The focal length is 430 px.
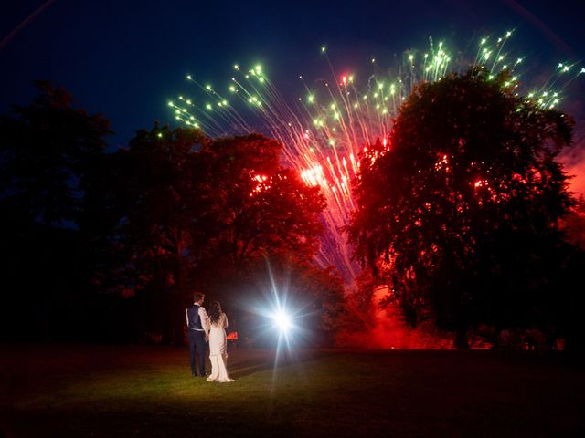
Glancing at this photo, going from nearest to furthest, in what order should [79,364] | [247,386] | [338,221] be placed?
[247,386] < [79,364] < [338,221]

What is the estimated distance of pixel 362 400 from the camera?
27.8 feet

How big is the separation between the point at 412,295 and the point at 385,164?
7668mm

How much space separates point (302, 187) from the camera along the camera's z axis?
31.4 m

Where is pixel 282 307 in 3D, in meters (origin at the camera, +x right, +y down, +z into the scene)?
(-0.60, 5.53, 26.92)

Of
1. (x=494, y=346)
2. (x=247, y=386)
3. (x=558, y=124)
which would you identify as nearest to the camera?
(x=247, y=386)

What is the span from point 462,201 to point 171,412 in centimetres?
1757

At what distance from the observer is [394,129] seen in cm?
2345

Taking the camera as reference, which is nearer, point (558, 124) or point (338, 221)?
point (558, 124)

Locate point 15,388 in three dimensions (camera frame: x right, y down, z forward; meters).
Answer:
(-6.68, 4.08, 10.44)

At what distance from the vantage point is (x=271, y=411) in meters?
7.56

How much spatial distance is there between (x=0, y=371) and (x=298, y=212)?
20866 millimetres

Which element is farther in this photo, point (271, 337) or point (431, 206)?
point (271, 337)

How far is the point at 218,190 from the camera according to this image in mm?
30266

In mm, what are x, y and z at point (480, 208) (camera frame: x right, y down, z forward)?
(8720, -488, 20125)

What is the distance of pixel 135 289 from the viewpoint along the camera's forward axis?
98.2 ft

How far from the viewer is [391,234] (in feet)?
74.4

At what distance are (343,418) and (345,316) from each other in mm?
39935

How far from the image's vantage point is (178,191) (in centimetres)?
2969

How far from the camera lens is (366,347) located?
1786 inches

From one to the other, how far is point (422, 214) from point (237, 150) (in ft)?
48.1

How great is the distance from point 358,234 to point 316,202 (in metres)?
7.67

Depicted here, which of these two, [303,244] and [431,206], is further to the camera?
[303,244]
